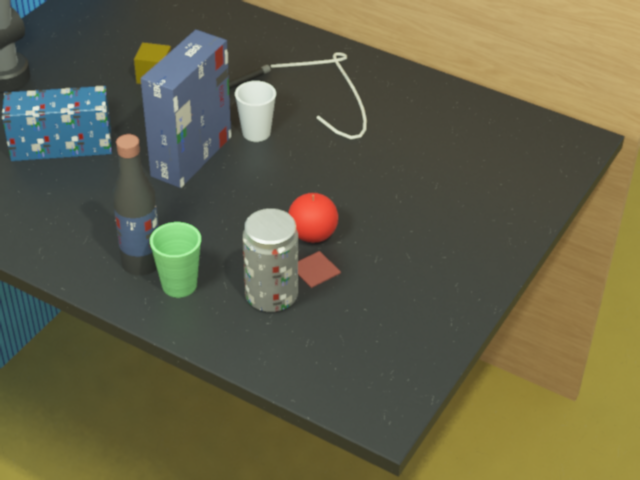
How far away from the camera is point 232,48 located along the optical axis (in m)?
2.282

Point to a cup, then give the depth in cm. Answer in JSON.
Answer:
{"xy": [177, 257], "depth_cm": 175.5}

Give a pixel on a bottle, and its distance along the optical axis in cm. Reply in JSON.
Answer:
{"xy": [134, 210], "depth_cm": 176.7}

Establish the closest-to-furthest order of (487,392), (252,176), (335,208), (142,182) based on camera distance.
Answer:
1. (142,182)
2. (335,208)
3. (252,176)
4. (487,392)

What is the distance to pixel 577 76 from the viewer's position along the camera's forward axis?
217.2cm

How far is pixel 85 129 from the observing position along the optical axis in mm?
2017

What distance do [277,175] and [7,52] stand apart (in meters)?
0.527

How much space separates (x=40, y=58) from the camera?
2.251 meters

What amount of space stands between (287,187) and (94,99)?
1.120 ft

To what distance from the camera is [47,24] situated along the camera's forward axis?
2.329m

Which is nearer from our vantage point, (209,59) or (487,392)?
(209,59)

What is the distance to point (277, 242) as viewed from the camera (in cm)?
171.2

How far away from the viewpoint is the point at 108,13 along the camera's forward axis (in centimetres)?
235.9

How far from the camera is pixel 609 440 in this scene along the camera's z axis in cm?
260.3

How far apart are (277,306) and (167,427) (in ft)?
2.973

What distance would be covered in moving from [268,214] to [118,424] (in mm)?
1023

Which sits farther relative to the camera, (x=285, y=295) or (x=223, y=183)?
(x=223, y=183)

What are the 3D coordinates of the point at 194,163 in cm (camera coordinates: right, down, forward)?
(-20.2, -12.3, 201.1)

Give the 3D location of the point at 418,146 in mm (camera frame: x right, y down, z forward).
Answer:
(164, -156, 2085)
